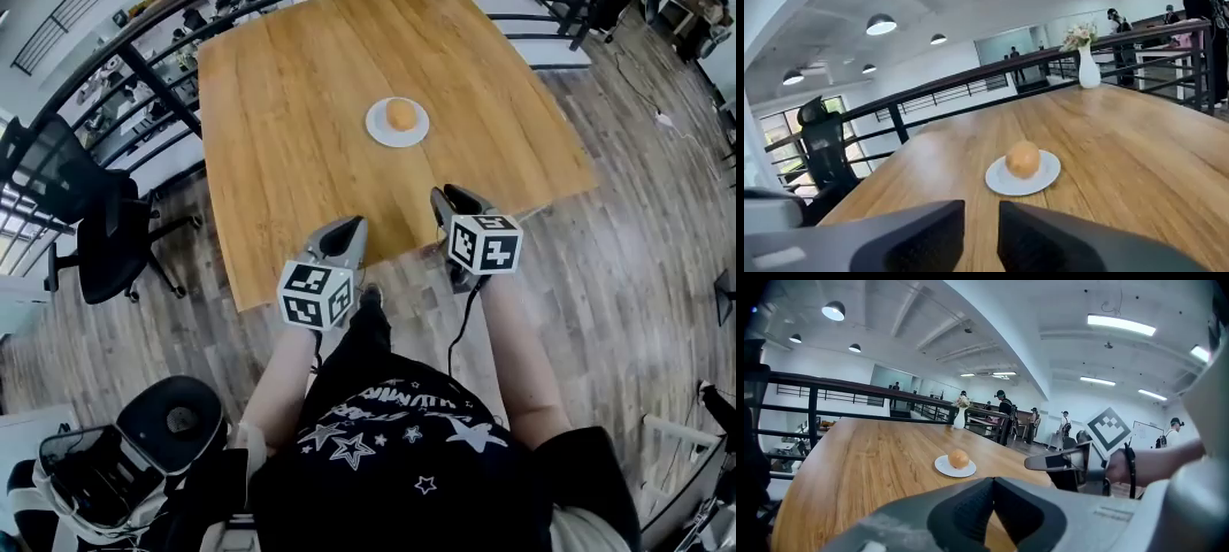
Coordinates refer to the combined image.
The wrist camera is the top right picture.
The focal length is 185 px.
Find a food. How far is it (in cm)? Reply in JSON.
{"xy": [1021, 158], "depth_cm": 33.1}
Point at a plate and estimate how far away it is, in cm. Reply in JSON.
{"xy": [997, 182], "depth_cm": 35.1}
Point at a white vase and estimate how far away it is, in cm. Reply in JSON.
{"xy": [1089, 72], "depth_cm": 78.9}
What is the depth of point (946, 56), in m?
6.13
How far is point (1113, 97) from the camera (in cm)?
61.5
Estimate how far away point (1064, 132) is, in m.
0.48
